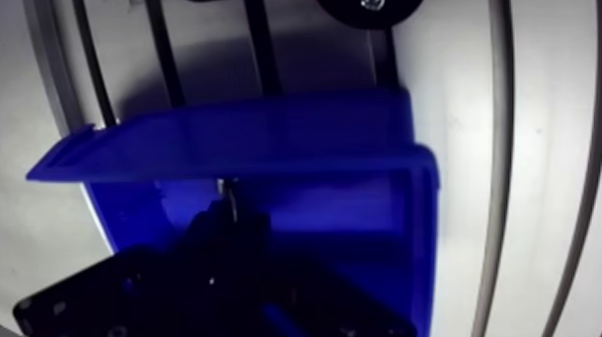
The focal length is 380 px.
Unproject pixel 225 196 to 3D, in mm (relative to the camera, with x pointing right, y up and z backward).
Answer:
(-34, -12, -168)

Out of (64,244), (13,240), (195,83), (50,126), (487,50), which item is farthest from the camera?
(13,240)

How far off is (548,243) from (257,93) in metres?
0.163

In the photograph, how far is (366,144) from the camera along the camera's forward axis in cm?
9.5

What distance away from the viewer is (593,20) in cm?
11.3

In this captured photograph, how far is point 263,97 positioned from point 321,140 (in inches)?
2.83

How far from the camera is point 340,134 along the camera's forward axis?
0.105 meters

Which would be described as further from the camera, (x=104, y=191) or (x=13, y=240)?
(x=13, y=240)

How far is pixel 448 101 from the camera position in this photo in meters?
0.146

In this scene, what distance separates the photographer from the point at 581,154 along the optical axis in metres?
0.138

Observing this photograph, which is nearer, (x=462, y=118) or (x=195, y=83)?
(x=462, y=118)

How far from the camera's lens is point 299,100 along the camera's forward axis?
0.488 feet

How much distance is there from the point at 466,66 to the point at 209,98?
0.115 m

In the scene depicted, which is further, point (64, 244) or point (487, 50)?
point (64, 244)

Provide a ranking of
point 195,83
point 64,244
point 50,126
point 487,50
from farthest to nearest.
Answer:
point 64,244, point 50,126, point 195,83, point 487,50

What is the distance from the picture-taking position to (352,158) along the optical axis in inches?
3.45

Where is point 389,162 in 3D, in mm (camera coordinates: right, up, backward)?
(20, 1, -86)

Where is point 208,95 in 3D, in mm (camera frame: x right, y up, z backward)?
(-43, 34, -172)

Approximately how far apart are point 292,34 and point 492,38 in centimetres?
8.3

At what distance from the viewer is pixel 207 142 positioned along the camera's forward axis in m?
0.117

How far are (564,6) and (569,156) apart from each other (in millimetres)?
67

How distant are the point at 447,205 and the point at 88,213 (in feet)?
0.707

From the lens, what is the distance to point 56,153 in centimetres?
14.3
